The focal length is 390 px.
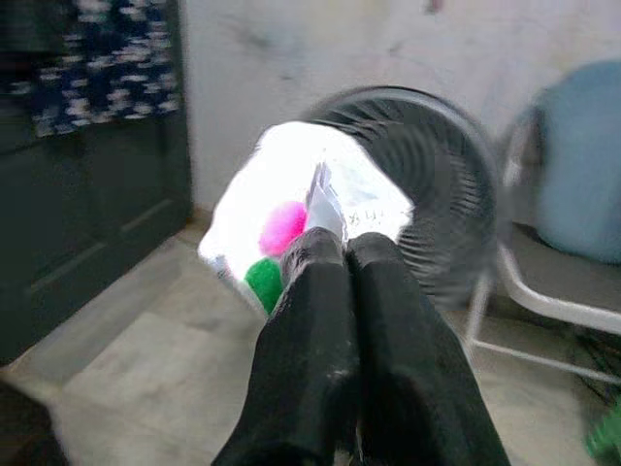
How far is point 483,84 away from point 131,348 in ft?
3.66

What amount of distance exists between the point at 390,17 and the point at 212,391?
1012 mm

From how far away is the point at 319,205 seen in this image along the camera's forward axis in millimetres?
134

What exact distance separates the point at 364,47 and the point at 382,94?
74.9 centimetres

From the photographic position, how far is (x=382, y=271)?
3.05 inches

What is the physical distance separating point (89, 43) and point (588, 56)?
112.3 cm

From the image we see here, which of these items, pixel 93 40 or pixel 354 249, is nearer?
pixel 354 249

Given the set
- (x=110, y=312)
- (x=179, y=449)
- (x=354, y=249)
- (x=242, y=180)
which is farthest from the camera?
(x=110, y=312)

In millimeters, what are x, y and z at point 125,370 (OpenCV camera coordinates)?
(-442, 335, 952)

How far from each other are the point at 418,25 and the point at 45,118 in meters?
0.88

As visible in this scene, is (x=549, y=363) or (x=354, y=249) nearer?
(x=354, y=249)

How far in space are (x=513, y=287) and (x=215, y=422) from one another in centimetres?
70.3

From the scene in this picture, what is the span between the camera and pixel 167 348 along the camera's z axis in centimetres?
101.7

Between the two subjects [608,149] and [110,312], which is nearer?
[608,149]

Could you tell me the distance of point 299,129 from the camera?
6.03 inches

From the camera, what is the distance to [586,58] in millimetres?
907

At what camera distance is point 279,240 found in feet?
0.43

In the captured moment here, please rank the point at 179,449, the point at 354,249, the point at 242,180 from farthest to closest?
1. the point at 179,449
2. the point at 242,180
3. the point at 354,249

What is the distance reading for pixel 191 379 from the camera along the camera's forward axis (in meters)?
0.95

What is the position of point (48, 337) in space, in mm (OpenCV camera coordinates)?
(-664, 270, 1007)

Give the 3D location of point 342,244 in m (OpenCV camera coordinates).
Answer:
(0.009, 0.004, 0.114)

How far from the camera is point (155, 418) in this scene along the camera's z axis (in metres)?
0.87

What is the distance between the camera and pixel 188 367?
976mm
